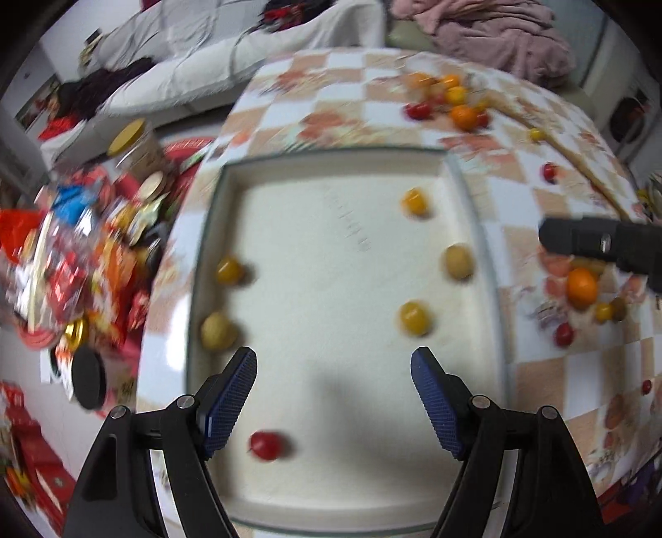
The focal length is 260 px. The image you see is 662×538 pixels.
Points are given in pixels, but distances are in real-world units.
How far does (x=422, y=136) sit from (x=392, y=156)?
8.3 cm

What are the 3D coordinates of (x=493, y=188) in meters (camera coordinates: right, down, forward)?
(0.167, -0.098, 0.215)

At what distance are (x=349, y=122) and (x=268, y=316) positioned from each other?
23.6 cm

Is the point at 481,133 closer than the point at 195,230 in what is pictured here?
No

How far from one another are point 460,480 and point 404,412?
0.393 ft

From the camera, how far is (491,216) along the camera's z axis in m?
0.20

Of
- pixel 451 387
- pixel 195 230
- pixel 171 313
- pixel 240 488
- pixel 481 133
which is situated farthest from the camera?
pixel 481 133

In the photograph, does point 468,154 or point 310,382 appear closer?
point 310,382

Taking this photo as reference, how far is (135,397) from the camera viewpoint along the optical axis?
0.26 meters

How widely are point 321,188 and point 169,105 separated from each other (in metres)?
1.33

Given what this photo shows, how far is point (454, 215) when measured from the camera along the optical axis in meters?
0.20

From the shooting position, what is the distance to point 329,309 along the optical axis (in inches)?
7.17

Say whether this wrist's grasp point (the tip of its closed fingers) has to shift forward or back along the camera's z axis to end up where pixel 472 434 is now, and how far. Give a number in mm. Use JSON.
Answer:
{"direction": "back", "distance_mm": 72}

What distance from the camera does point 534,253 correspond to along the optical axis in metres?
0.19

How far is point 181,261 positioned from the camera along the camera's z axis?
213mm

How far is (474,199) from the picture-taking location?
0.21 m

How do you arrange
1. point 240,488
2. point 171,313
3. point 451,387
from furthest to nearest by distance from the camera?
point 171,313 → point 240,488 → point 451,387

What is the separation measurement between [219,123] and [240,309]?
1417mm

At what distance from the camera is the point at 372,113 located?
0.26m

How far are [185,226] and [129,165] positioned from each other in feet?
1.33

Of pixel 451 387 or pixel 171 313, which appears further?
pixel 171 313

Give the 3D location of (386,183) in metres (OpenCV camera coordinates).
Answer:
(0.049, -0.091, 0.219)

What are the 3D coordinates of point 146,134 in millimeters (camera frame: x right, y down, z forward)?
(-423, -335, 386)

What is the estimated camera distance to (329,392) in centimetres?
16.2

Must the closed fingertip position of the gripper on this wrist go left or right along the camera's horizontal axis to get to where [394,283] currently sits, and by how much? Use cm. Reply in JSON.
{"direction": "right", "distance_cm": 4.5}

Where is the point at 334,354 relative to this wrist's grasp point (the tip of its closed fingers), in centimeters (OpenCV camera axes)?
(0.1, 1.4, 4.1)

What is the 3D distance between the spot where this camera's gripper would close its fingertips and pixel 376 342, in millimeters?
51
